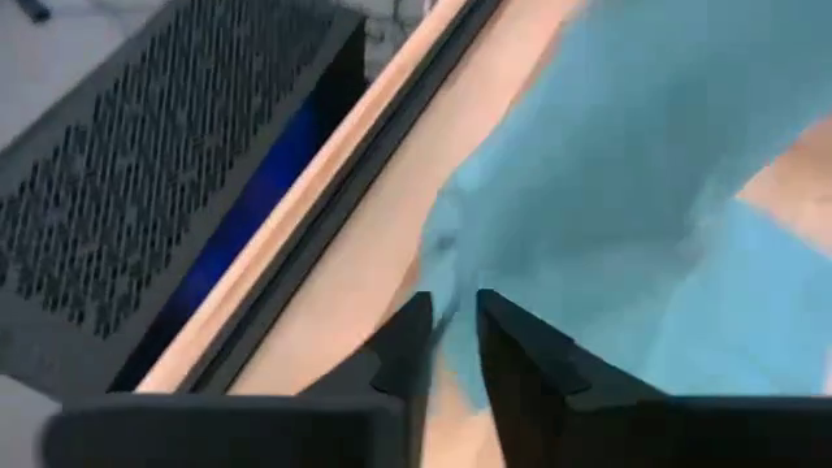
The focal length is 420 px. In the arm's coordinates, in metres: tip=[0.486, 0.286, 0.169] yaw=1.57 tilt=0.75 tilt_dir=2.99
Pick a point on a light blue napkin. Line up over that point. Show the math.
Light blue napkin: at (685, 324)
Spot straight below the gripper: (382, 387)
Offset right in the image ≈ 0.165 m
Offset up in the image ≈ 0.023 m
Image right, in the arm's axes = (cos(yaw), sin(yaw)) = (cos(1.57), sin(1.57)) = (0.001, 1.000)
Image up, in the arm's axes = (-sin(yaw), cos(yaw)) = (-1.000, 0.001)
Move = offset right · image right + offset up · image up = 0.165 · (0.001, 1.000) + 0.023 · (-1.000, 0.001) = (-0.023, 0.165) m
New position = tip + move = (0.486, 0.286) + (-0.023, 0.165) = (0.463, 0.451) m
Length of the move = √((-0.023)² + 0.165²) = 0.167 m
Already lined up (within 0.02 m)? 0.167 ≥ 0.02, so no
